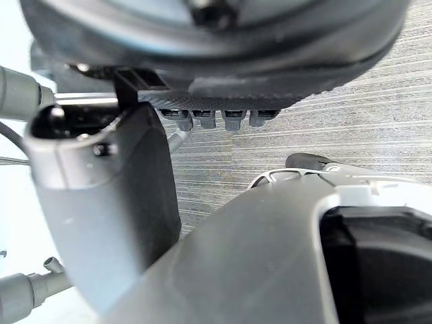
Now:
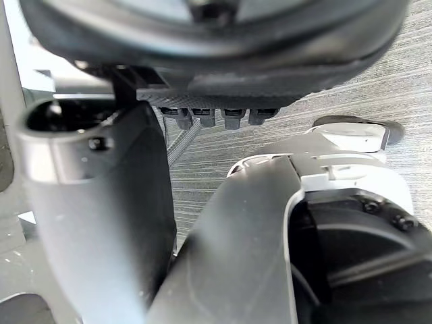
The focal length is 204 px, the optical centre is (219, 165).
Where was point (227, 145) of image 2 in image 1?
[204, 167]
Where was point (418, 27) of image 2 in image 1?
[386, 88]
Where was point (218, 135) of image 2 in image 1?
[197, 156]
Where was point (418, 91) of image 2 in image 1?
[382, 143]
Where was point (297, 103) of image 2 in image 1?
[275, 137]
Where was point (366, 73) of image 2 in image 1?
[338, 120]
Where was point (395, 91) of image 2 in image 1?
[362, 140]
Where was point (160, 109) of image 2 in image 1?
on the gripper
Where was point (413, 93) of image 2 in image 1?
[377, 144]
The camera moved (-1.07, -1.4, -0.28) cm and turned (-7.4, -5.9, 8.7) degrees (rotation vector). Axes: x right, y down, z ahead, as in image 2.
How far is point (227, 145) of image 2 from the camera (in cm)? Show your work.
Match in image 1: (204, 167)
Lens distortion: small
With the camera's turn undone = (204, 167) rotated by (7.4, 5.9, -8.7) degrees = (223, 141)
Parallax in x = 223 - 227 = -4 px, too small to triangulate
Depth: about 75.8 cm
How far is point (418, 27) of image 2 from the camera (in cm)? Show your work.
Match in image 1: (386, 88)
Lens distortion: too large to triangulate
Depth: about 42.9 cm
